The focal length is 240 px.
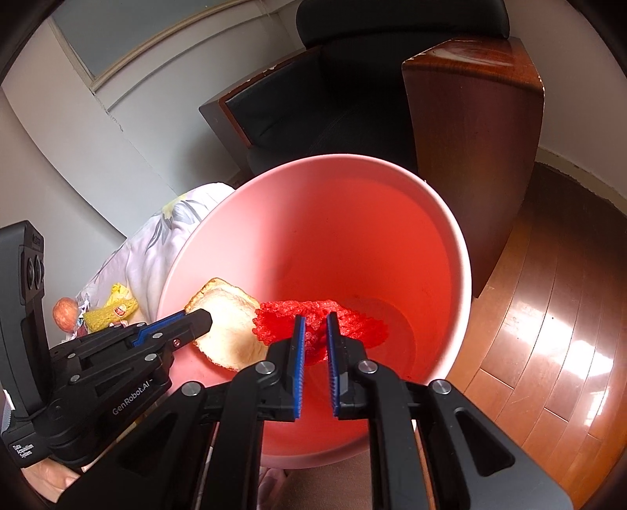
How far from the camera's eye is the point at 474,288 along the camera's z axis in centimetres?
49.5

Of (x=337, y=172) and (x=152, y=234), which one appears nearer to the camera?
(x=337, y=172)

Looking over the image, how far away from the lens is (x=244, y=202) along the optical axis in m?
0.220

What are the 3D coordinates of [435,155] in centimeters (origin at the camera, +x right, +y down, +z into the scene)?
(17.6, -15.1, 29.8)

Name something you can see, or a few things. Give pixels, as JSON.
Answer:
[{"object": "red foam fruit net", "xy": [321, 318]}]

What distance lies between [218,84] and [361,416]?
4.401 feet

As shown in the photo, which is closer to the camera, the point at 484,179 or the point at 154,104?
the point at 484,179

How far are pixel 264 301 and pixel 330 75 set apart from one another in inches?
33.96

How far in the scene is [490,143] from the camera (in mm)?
216

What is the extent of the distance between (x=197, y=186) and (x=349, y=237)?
1.144 metres

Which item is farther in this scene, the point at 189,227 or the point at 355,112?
the point at 355,112

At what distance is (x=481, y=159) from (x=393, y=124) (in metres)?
0.287

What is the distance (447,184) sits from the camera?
327 mm

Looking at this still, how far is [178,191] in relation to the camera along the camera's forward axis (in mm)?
1058

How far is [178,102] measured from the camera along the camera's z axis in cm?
82.4

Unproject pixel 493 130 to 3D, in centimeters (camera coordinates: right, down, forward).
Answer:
(21.3, -15.3, 19.8)

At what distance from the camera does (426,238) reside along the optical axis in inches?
5.90

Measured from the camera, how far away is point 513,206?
26.0 centimetres
